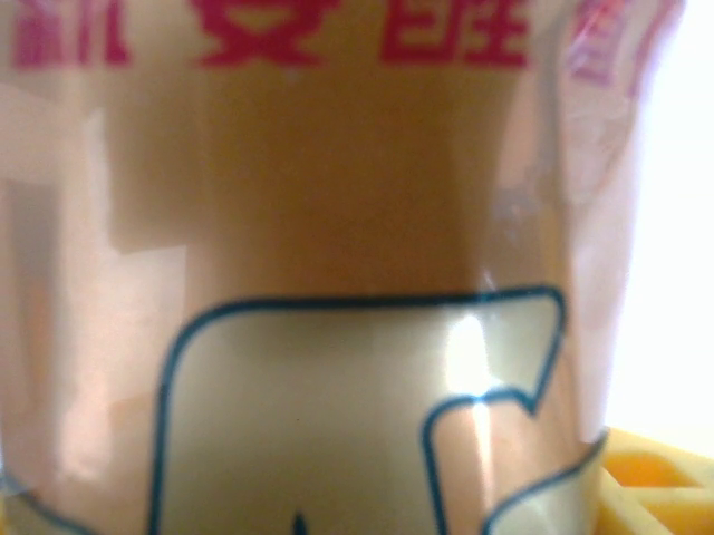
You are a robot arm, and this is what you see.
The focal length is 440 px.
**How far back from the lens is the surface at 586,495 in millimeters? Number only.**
58

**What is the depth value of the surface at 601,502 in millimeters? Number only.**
58

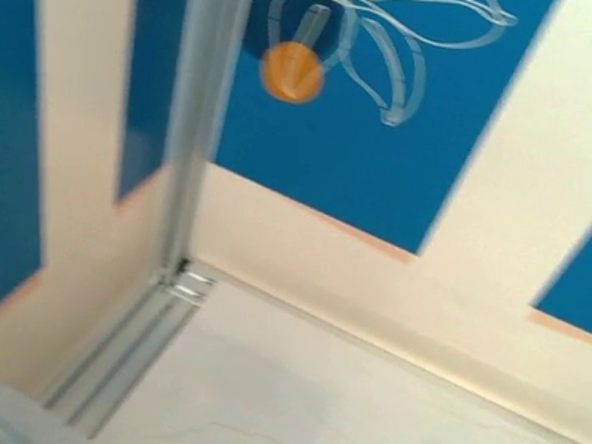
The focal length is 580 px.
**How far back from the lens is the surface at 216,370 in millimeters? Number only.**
594

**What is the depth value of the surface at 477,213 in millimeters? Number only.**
587

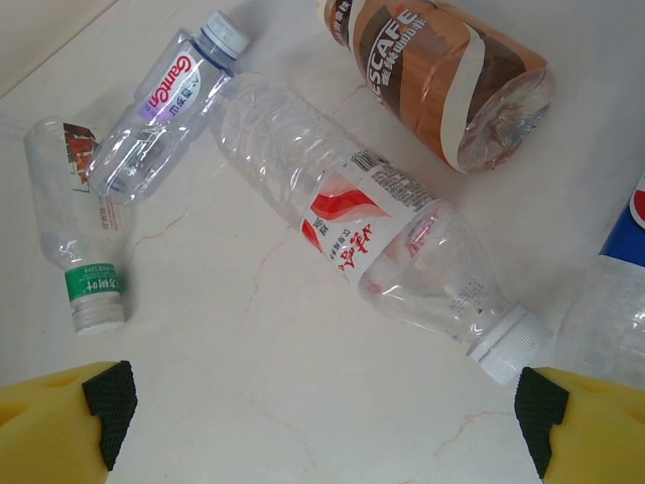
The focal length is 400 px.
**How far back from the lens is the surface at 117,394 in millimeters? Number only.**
87

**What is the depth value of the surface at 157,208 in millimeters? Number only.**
368

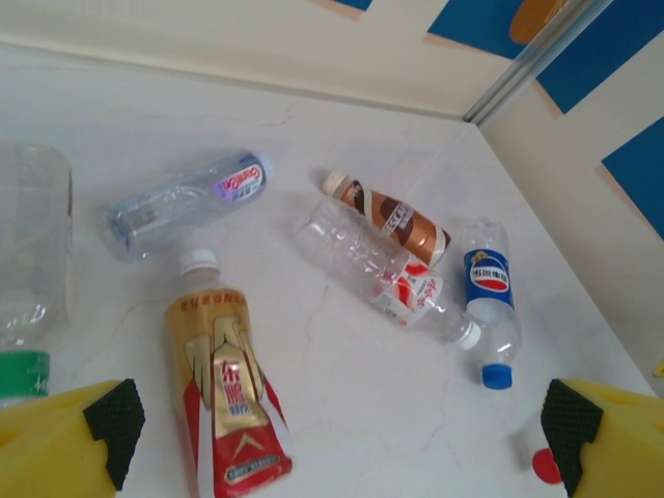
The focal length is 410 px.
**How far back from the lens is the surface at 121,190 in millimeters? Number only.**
378

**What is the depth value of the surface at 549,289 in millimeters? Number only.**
639

